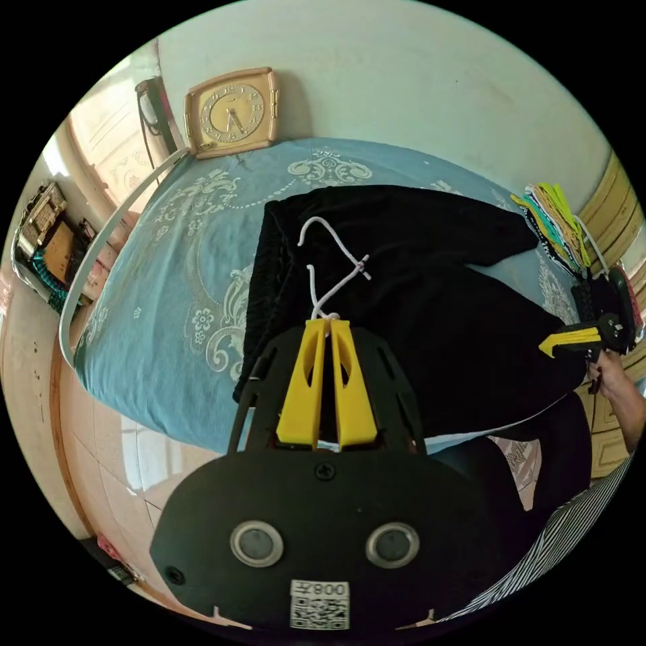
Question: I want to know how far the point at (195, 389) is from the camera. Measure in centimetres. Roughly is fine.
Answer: 32 centimetres

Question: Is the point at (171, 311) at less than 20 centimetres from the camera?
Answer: No

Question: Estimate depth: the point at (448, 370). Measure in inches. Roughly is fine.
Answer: 13 inches

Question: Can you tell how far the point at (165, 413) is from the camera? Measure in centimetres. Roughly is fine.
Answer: 30 centimetres

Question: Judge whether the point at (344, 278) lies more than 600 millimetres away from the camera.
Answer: No

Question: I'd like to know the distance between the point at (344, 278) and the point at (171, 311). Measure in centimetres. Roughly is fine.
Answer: 42 centimetres

